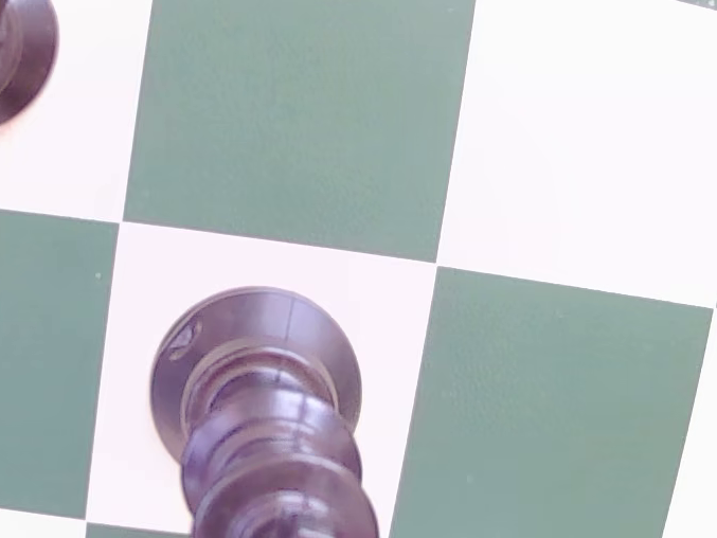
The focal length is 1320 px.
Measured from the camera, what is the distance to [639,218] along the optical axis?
154 millimetres

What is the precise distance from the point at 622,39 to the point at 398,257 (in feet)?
0.123

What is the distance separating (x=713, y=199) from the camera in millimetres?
155

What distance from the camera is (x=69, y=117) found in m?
0.143

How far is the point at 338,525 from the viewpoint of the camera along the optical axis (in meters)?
0.103

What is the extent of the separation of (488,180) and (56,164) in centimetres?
4.9

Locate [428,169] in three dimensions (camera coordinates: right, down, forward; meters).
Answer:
(0.008, -0.011, 0.150)

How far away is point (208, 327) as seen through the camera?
14.4cm

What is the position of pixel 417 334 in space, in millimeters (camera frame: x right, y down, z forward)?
(7, 8, 153)

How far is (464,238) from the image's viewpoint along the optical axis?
15.2 cm

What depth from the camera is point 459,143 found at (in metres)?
0.150

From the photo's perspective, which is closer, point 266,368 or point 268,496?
point 268,496

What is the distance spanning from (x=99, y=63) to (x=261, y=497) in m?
0.060

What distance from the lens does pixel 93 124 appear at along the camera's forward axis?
5.66 inches

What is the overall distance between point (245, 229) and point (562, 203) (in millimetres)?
37

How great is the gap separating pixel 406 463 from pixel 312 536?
55mm

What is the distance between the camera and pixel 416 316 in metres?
0.153

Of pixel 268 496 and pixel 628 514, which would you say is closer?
pixel 268 496

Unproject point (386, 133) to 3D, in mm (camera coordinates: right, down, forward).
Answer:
(3, -15, 148)

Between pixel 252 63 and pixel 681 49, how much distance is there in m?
0.051

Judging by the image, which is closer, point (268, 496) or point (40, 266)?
point (268, 496)
